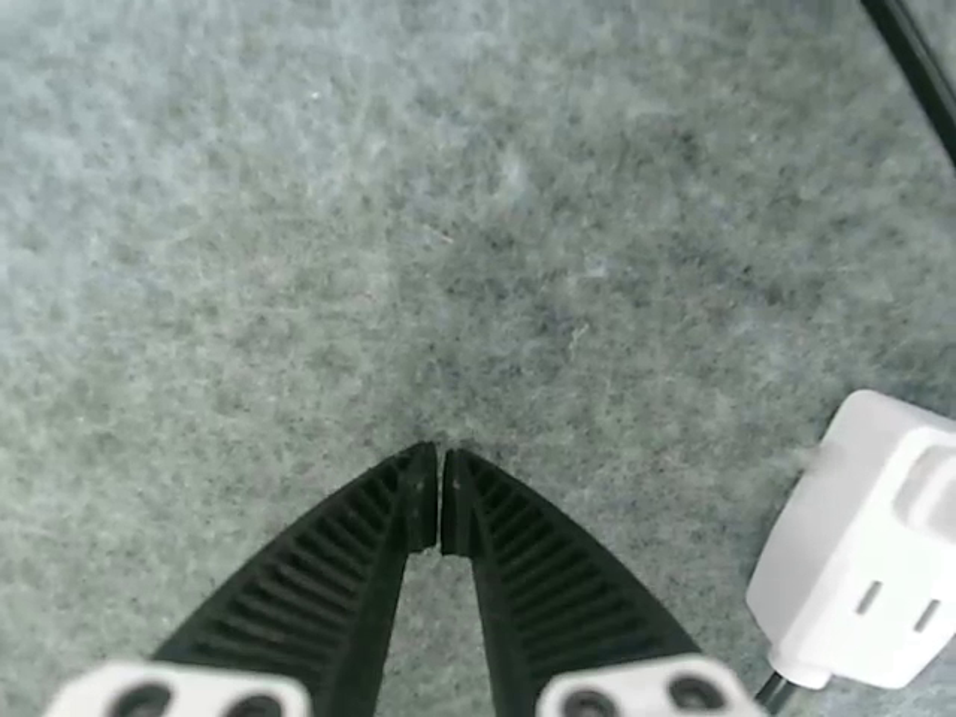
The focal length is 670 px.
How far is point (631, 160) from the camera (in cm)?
11.3
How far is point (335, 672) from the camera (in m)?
0.077
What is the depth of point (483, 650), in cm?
13.8
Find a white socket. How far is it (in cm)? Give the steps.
Pixel: (861, 544)
Edges: (850, 395), (850, 678)
Span in pixels = 678 - 395 = 283 px
Real span ≈ 5.1 cm
Distance = focal length × real span / span in pixels = 670 × 5.1 / 283 = 12.1 cm
